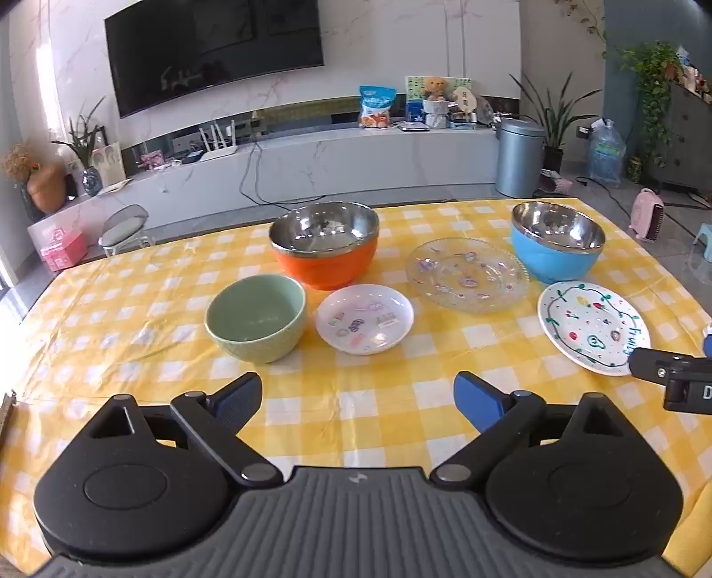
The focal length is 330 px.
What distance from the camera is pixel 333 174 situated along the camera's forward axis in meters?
1.600

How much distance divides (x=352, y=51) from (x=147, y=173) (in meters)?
1.345

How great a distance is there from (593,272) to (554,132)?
68.90 inches

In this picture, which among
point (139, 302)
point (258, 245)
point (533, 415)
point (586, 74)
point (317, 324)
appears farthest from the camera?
point (586, 74)

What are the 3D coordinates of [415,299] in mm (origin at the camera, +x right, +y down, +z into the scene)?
(65, 2, 361)

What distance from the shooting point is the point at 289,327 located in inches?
10.59

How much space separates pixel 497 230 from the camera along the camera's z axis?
1.538 ft

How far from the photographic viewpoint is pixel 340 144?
4.961 ft

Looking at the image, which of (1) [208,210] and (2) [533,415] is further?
(1) [208,210]

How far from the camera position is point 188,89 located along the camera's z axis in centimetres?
134.5

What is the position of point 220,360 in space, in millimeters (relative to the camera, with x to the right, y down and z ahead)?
(-137, 63, 311)

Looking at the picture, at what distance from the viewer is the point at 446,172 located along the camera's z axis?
1.642 m

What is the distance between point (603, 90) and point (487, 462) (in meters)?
2.705

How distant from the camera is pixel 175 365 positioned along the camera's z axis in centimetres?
30.7

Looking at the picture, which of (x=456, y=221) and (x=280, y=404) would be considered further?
(x=456, y=221)

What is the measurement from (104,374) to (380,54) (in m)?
1.849

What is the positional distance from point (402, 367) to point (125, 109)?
2040 millimetres

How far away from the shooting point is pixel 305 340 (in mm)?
325

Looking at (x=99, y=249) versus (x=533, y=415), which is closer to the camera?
(x=533, y=415)

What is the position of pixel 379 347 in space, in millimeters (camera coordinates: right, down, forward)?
(21, 46, 300)

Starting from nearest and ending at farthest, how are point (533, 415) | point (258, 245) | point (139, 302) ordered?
point (533, 415) < point (139, 302) < point (258, 245)

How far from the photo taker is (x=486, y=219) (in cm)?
49.8

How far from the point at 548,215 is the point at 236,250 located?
0.450 metres
